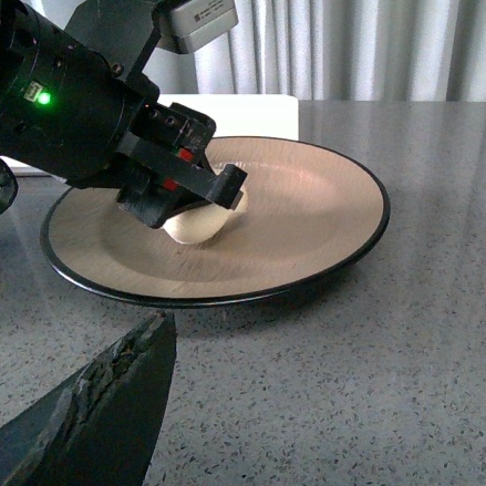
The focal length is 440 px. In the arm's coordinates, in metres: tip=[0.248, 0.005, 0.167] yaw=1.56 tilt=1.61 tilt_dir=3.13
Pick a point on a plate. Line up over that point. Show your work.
Plate: at (317, 215)
Spot straight below the gripper: below the picture
Error right in the picture ≈ -0.004 m
Error up in the picture ≈ 0.216 m
Picture right, in the arm's axes = (cos(yaw), sin(yaw)) = (cos(1.56), sin(1.56)) = (0.011, 1.000)
Picture up, in the arm's axes = (-sin(yaw), cos(yaw)) = (-1.000, 0.011)
Move = error right × picture right + error up × picture up = -0.004 × (0.011, 1.000) + 0.216 × (-1.000, 0.011) = (-0.216, -0.002) m
New position = tip + move = (0.248, 0.005) + (-0.216, -0.002) = (0.032, 0.003) m
Length of the move = √((-0.216)² + (-0.002)²) = 0.216 m
Lined up before moving (within 0.02 m)? 0.216 ≥ 0.02, so no
